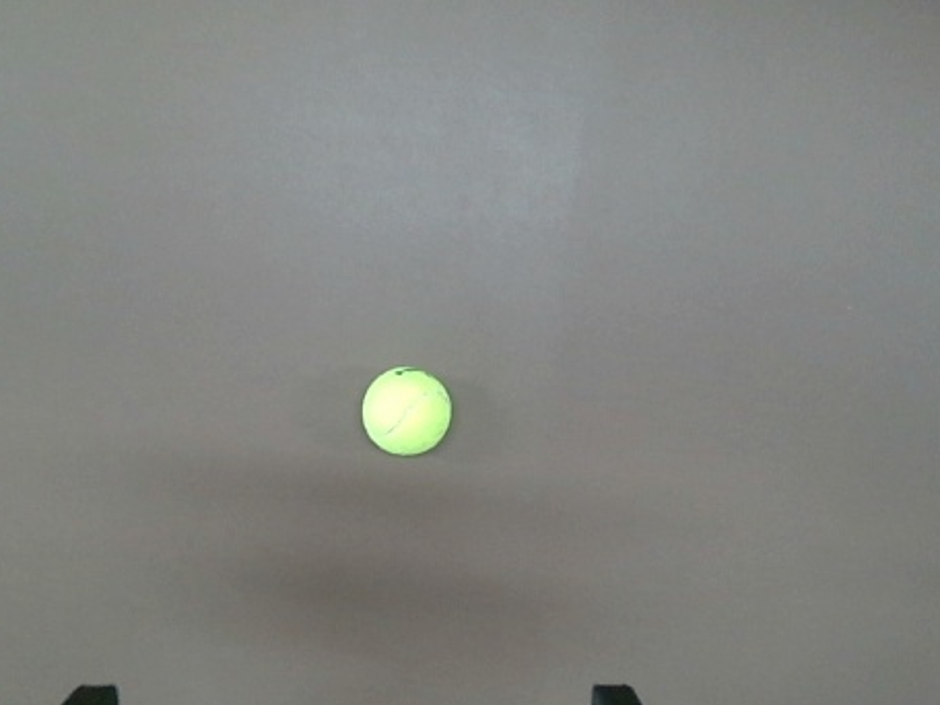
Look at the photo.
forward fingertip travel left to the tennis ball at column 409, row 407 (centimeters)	42.6
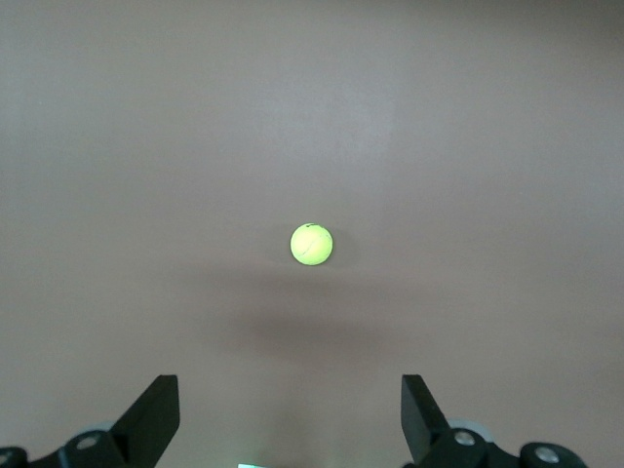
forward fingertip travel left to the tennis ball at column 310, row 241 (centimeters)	42.6
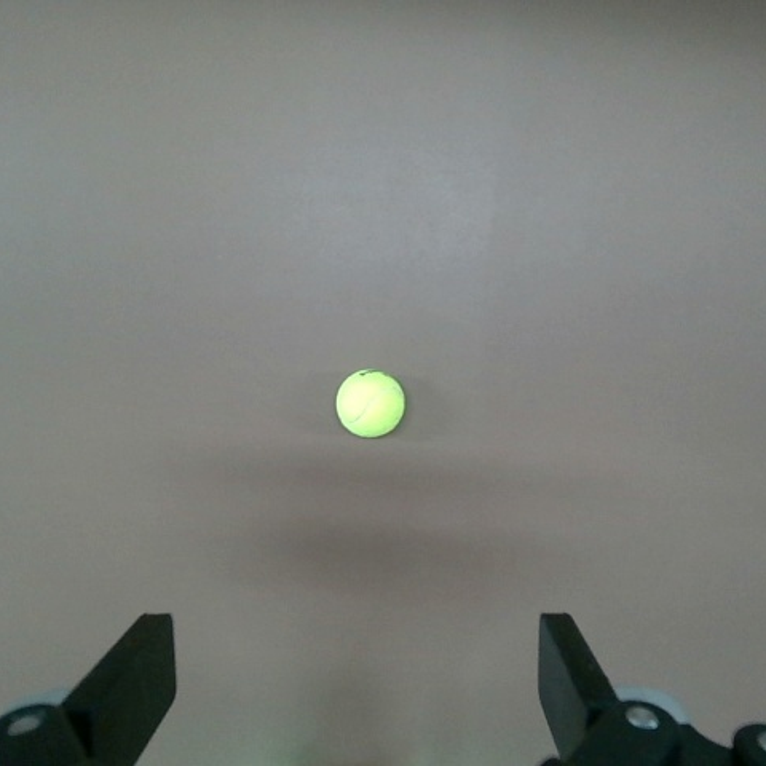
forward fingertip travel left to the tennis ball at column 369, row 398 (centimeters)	43.0
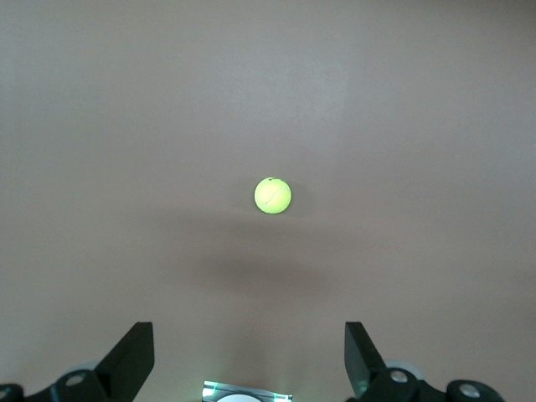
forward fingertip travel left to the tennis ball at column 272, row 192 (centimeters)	41.8
